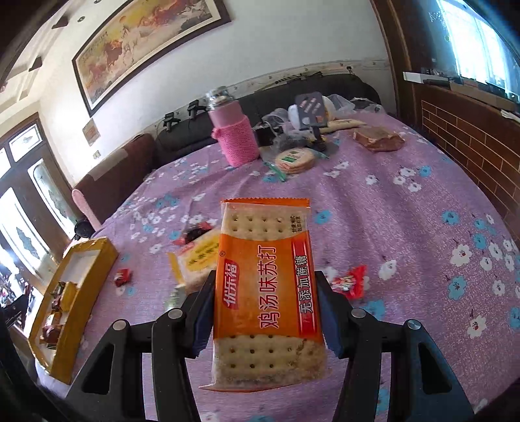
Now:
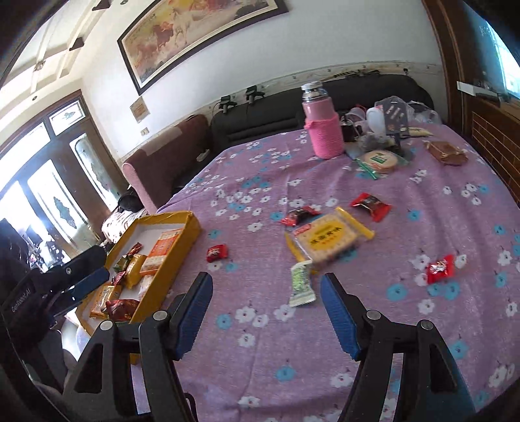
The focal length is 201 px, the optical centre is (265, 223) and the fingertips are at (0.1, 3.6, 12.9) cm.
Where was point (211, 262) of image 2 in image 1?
[119, 286]
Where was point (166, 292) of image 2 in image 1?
[88, 317]
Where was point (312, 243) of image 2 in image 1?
[190, 264]
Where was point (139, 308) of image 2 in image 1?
[62, 333]
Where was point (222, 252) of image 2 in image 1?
[125, 276]
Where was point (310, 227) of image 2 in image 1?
[193, 246]
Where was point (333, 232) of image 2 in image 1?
[213, 249]
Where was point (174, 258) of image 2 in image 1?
[90, 284]
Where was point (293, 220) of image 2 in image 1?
[183, 239]
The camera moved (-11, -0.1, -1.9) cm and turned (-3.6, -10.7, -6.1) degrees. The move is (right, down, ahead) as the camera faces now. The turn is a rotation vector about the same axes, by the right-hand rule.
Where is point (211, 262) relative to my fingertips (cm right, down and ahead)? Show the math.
In image 1: (119, 286)
Lens distortion: too large to triangulate
Depth by eye ≈ 32.0 cm
Right of the camera ≈ -9.0 cm
Down from the camera ≈ 6.5 cm
Offset = (right, down, depth) - fingertips = (-9.0, 6.5, 32.0) - (0.1, 3.6, 12.9) = (-9.1, 2.9, 19.1) cm
Between the fingers? no
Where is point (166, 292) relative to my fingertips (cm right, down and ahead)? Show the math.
In image 1: (88, 317)
Lens distortion: too large to triangulate
Depth by eye ≈ 29.3 cm
Right of the camera ≈ -16.5 cm
Down from the camera ≈ 11.6 cm
Offset = (right, down, depth) - fingertips = (-16.5, 11.6, 29.3) - (0.1, 3.6, 12.9) = (-16.6, 8.0, 16.4) cm
Between the fingers? no
